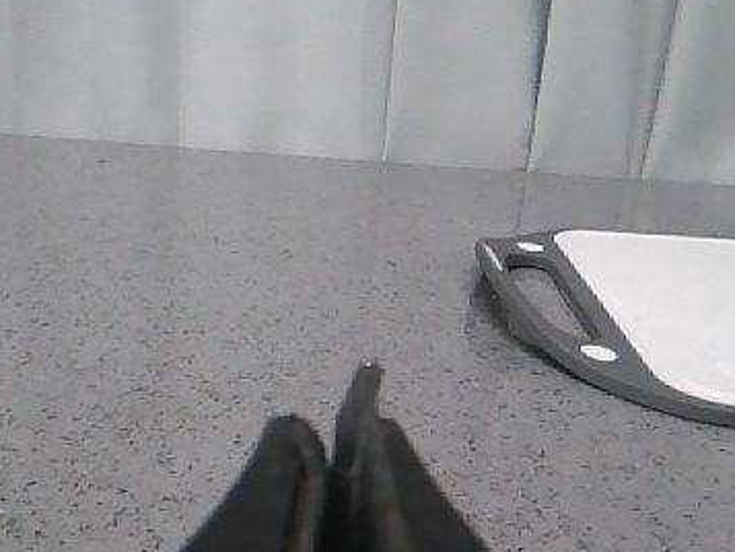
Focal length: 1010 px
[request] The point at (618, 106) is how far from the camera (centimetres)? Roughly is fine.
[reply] 78 centimeters
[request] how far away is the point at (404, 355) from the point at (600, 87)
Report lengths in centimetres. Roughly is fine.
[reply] 42 centimeters
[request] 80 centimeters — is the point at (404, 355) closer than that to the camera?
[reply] yes
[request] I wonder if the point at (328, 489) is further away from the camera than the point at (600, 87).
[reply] no
